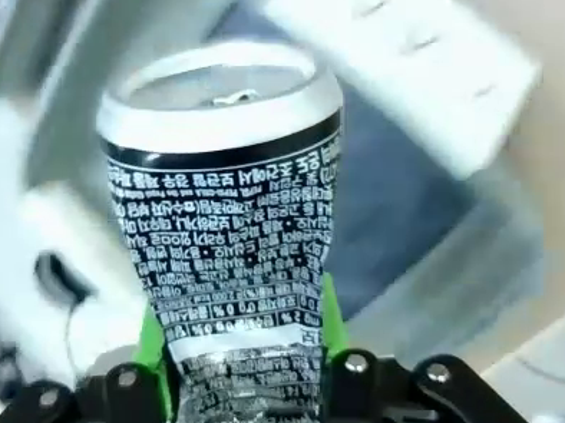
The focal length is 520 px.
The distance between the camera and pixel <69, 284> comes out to 60.8 cm.
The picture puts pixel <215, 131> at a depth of 10.5 cm.
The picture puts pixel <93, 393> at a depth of 11.8 cm.
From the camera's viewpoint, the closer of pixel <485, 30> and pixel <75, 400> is pixel <75, 400>.
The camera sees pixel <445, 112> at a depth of 23.8 cm.
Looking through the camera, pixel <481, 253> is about 32.0 cm away.
